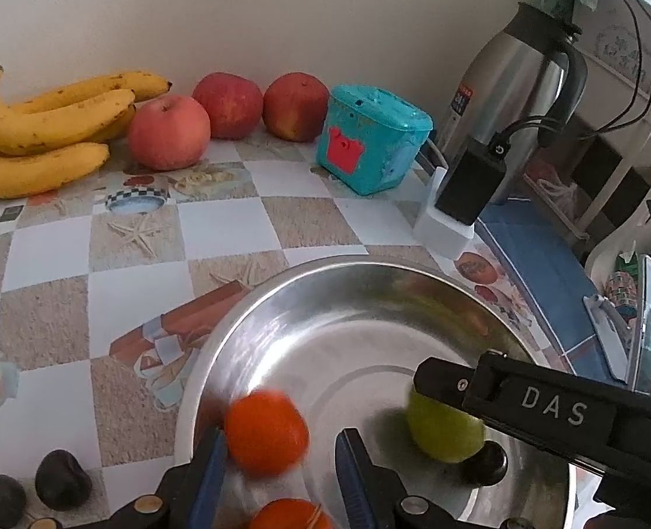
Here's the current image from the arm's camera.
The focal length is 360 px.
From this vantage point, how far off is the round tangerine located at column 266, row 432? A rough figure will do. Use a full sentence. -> Measured from the camera, the round tangerine located at column 266, row 432 is 0.13 meters away.
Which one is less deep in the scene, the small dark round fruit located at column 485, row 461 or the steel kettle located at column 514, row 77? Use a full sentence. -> Weighing the small dark round fruit located at column 485, row 461 against the steel kettle located at column 514, row 77 for camera distance, the nearer is the small dark round fruit.
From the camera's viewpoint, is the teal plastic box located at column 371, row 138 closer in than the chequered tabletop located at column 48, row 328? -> No
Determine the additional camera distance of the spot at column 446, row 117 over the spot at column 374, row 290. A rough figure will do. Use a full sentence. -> The range offset of the spot at column 446, row 117 beyond the spot at column 374, row 290 is 0.20 meters.
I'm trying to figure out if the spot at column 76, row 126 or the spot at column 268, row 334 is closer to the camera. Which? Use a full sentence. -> Between the spot at column 76, row 126 and the spot at column 268, row 334, the one more in the foreground is the spot at column 268, row 334.
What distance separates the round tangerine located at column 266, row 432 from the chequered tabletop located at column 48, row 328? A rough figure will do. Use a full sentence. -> The estimated distance from the chequered tabletop located at column 48, row 328 to the round tangerine located at column 266, row 432 is 0.15 meters.
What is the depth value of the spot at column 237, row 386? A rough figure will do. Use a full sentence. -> Relative to the camera, the spot at column 237, row 386 sits at a depth of 0.17 meters.
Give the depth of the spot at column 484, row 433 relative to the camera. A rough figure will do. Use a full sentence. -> From the viewpoint of this photo, the spot at column 484, row 433 is 0.16 meters away.
